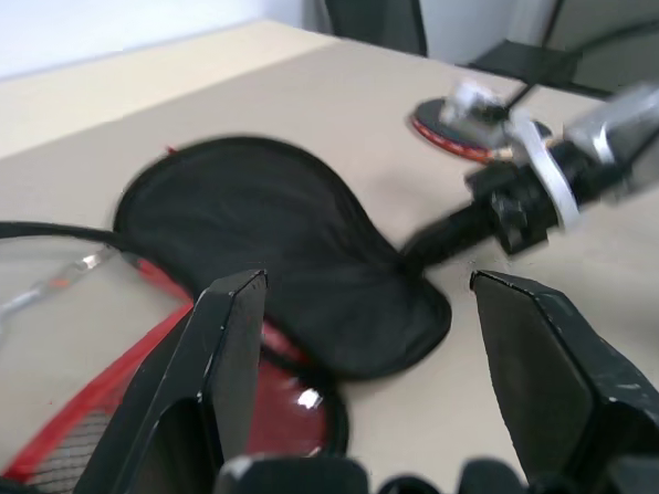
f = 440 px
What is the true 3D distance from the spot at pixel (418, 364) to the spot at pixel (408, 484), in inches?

Best guess: 9 inches.

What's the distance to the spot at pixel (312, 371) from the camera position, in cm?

Around 26 centimetres.

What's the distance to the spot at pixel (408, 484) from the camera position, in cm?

It's about 6 centimetres away.

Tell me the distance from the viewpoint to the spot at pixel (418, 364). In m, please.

Approximately 0.28 metres.

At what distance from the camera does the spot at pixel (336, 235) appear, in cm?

That's 36 centimetres.

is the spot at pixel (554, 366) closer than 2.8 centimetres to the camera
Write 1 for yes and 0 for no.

0

